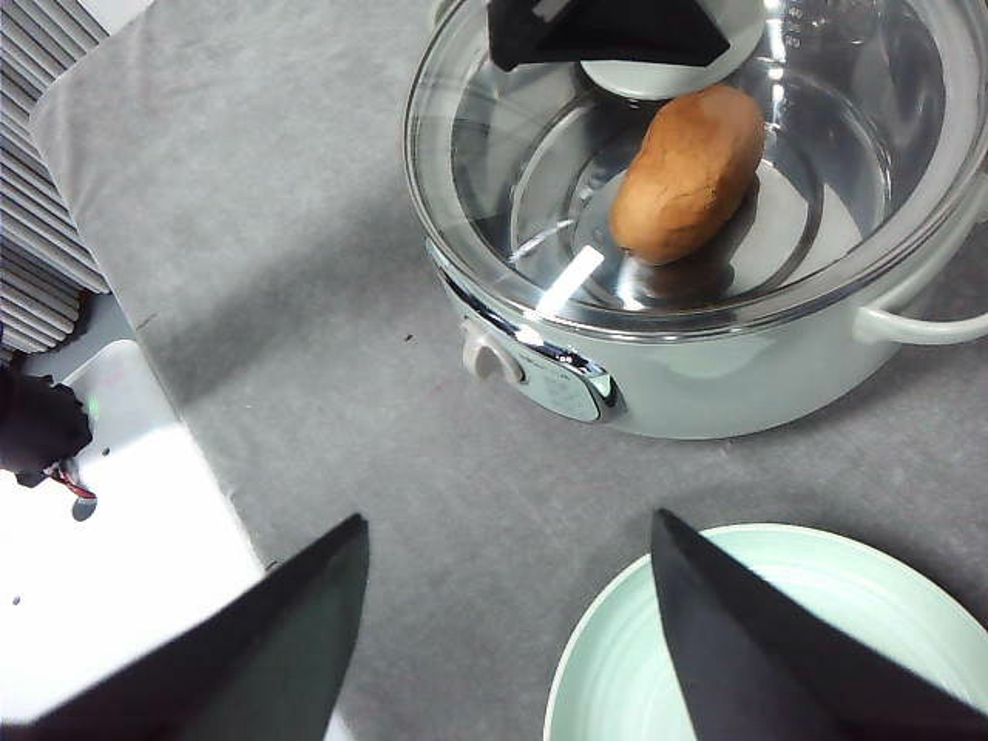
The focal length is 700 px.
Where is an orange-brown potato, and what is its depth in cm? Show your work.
Pixel: (687, 172)
Endpoints: (646, 263), (734, 88)
Size in pixels = sqrt((734 - 646)^2 + (263 - 88)^2) = 196 px
True size ≈ 8.9 cm
Distance = focal length * true size / size in pixels = 700 * 8.9 / 196 = 31.8 cm
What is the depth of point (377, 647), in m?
0.37
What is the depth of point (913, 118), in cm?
29.8
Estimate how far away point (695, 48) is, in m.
0.24
